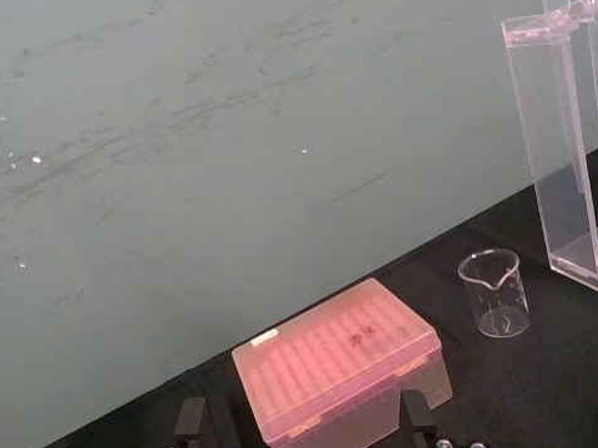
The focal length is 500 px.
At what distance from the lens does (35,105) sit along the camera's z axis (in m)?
0.558

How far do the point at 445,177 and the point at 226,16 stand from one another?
1.308 feet

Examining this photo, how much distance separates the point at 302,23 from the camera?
62.8 centimetres

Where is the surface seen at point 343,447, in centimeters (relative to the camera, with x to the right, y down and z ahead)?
(2.6, 13.5, 29.7)

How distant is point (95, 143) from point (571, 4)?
504 mm

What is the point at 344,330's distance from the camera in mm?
332

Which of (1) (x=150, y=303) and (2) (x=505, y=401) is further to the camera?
(1) (x=150, y=303)

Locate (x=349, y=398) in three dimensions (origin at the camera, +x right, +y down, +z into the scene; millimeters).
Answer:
(29, 102, 287)

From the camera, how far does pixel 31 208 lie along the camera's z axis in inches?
23.21

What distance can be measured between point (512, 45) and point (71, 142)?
1.592 ft

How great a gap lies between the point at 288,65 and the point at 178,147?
17.6cm

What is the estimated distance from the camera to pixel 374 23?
657 millimetres

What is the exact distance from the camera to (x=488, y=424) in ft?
0.937

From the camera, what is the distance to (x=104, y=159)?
0.599 metres

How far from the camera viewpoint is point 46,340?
0.646 m

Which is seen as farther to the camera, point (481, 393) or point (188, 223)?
point (188, 223)

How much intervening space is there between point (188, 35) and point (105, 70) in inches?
4.20

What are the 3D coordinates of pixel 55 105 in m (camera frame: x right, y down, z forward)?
(-0.283, -0.138, 0.565)

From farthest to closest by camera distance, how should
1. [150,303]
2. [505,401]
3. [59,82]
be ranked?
[150,303] > [59,82] > [505,401]

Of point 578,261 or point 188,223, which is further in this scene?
point 188,223

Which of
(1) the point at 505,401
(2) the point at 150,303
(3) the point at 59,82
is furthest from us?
(2) the point at 150,303

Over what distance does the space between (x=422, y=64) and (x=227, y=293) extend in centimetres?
42.6

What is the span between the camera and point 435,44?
0.694 metres
